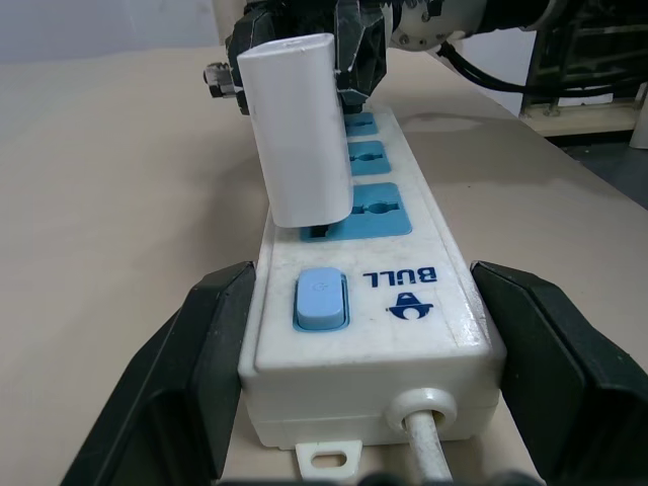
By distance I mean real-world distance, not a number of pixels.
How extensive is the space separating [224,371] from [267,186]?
50mm

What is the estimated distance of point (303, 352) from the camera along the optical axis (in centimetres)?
8.3

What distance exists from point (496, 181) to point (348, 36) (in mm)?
140

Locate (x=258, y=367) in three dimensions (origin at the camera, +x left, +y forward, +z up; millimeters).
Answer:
(13, 82, -25)

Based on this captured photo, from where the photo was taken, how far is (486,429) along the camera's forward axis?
0.325ft

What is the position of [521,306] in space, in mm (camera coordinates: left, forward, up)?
(-38, 77, -12)

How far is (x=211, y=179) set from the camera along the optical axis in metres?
0.226

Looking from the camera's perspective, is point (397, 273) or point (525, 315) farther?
point (397, 273)

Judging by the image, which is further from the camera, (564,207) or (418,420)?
(564,207)

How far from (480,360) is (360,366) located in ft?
0.079

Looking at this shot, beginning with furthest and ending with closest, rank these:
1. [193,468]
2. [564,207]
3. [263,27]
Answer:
[564,207], [263,27], [193,468]

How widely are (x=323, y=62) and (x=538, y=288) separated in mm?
65

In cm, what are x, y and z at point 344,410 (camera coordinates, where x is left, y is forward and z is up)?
(-0.5, 9.1, -3.8)

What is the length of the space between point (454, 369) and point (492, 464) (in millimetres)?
33

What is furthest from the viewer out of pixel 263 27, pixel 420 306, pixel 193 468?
pixel 263 27

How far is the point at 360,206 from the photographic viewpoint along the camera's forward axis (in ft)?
0.417

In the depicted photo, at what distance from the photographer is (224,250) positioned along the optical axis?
0.170 meters

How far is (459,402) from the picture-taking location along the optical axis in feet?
0.291

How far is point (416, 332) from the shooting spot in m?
0.085

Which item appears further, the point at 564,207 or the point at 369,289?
the point at 564,207

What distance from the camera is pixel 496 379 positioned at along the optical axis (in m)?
0.084

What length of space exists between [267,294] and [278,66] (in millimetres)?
52

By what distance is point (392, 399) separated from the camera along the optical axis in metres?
0.088
